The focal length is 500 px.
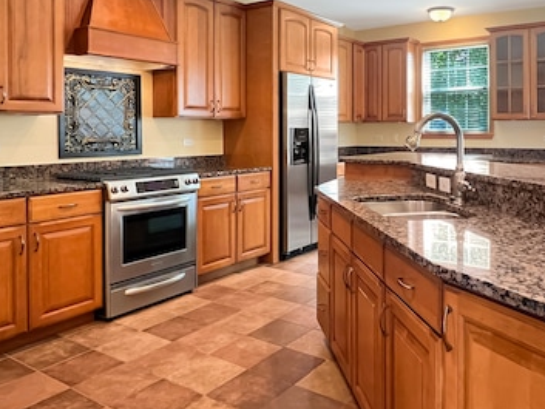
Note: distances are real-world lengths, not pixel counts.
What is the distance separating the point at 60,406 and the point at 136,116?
246cm

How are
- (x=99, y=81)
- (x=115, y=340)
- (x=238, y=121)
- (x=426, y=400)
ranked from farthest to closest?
(x=238, y=121) → (x=99, y=81) → (x=115, y=340) → (x=426, y=400)

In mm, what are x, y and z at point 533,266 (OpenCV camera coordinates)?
(645, 154, 1181)

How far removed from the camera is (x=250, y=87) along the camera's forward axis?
4.73 meters

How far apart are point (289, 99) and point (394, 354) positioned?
331 cm

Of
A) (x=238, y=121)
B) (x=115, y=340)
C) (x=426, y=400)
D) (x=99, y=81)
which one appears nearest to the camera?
(x=426, y=400)

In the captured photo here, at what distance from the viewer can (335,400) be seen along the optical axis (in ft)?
7.87

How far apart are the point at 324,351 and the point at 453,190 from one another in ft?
3.93

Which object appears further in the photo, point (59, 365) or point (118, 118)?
point (118, 118)

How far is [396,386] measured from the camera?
5.46ft

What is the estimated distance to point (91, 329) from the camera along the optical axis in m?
3.49

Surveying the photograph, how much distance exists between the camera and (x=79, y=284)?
341cm

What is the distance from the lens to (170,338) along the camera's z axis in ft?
10.6

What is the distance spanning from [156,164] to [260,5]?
1.70m

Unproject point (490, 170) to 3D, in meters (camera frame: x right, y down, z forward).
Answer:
(1.06, -0.16, 2.32)

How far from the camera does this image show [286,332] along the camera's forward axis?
10.6ft

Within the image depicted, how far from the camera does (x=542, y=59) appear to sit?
505 centimetres

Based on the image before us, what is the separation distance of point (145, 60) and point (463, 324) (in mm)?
3351

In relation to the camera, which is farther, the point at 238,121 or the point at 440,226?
the point at 238,121

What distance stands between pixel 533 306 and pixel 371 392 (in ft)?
3.76

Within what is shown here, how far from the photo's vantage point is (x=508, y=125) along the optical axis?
18.1ft

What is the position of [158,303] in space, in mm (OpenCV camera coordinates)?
(-804, 707, 3900)

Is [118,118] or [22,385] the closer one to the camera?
[22,385]
